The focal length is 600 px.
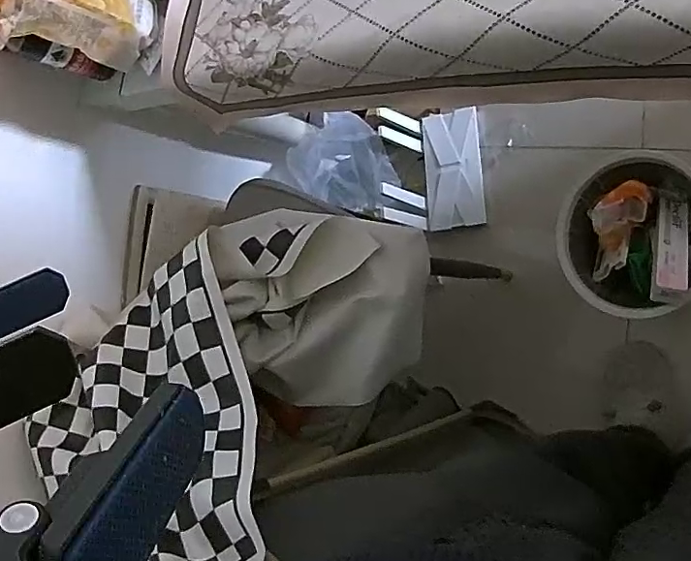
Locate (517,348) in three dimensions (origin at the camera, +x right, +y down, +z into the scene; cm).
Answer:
(33.6, 13.9, 115.3)

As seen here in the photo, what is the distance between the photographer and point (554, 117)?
1118mm

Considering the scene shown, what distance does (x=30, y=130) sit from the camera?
829 millimetres

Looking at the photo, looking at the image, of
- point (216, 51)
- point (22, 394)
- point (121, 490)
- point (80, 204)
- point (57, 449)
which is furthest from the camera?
point (80, 204)

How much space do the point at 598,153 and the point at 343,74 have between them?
0.703 meters

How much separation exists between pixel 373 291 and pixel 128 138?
51.3cm

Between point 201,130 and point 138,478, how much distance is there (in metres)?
1.079

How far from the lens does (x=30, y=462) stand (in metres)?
0.829

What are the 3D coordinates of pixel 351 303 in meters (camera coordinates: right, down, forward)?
(0.008, 0.032, 0.830)

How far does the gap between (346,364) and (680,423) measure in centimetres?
61.1

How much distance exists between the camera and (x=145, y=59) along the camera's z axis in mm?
732

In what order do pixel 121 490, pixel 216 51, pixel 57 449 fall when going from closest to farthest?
pixel 121 490 < pixel 216 51 < pixel 57 449

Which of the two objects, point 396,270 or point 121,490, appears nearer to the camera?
point 121,490

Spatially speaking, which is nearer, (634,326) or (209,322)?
(209,322)

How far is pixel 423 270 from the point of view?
0.825 meters

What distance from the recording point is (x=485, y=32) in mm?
438

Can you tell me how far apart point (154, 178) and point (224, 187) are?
0.536 feet

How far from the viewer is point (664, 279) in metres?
0.718

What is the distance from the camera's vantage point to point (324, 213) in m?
0.880

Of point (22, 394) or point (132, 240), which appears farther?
point (132, 240)

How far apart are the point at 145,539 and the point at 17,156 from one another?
2.962 feet

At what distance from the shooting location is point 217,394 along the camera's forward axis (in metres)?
0.769

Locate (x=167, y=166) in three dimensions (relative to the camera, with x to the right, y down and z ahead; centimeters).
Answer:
(-32.9, -19.9, 104.6)
